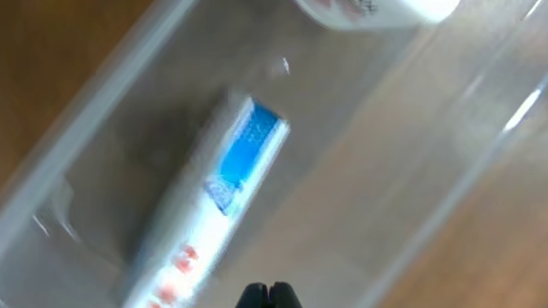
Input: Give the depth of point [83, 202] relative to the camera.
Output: 23.9 centimetres
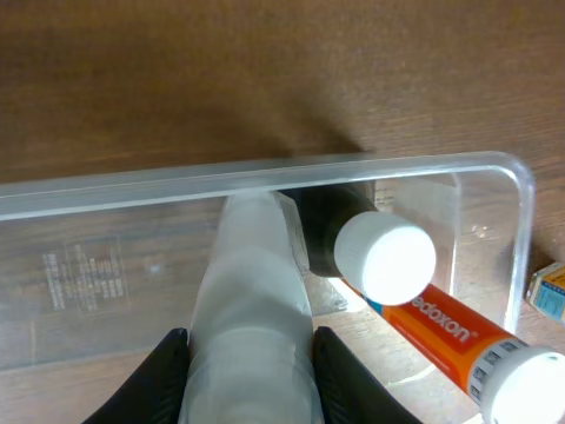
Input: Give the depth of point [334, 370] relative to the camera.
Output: 7.4 centimetres
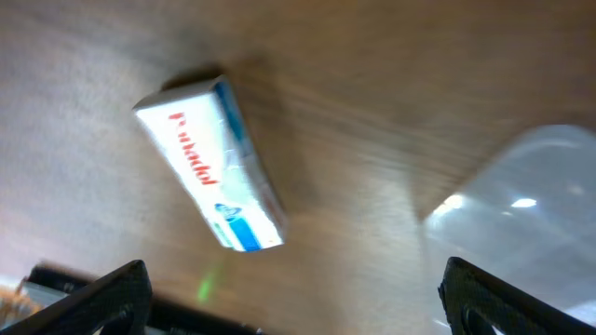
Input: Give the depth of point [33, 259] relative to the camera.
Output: 34.9 centimetres
